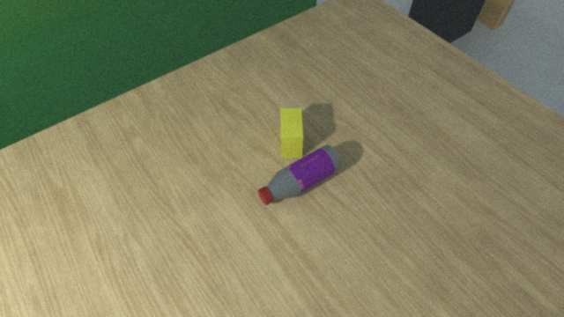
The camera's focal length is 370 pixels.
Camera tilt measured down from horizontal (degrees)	55
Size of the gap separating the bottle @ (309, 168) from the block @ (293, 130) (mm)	19
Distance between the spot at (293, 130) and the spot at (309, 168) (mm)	78
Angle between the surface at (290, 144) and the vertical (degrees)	0
